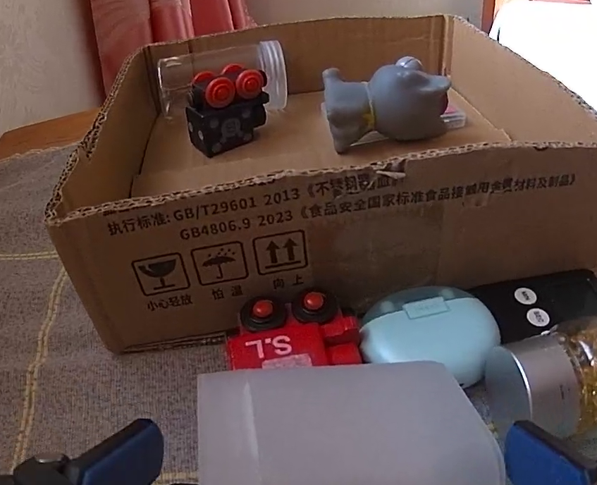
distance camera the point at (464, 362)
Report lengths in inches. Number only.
7.5
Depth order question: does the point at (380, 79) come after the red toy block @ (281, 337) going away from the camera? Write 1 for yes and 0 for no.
1
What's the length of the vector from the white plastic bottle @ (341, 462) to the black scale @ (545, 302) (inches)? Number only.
6.0
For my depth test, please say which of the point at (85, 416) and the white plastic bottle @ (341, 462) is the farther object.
point at (85, 416)
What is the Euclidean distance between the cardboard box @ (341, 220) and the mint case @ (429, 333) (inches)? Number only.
2.2
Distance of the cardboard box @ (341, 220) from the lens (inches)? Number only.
7.9
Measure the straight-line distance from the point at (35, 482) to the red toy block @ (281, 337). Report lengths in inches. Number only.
5.0
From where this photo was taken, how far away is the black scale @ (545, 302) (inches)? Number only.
8.8
